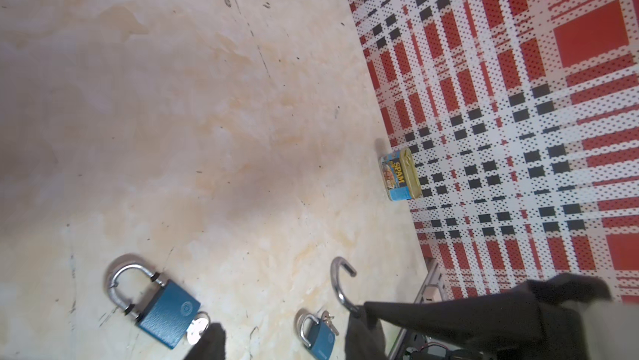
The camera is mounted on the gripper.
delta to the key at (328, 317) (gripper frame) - 6.2 cm right, 20.8 cm down, 17.4 cm forward
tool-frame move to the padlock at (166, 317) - 9.1 cm left, 8.2 cm down, 7.5 cm forward
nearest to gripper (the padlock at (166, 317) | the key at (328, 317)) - the padlock
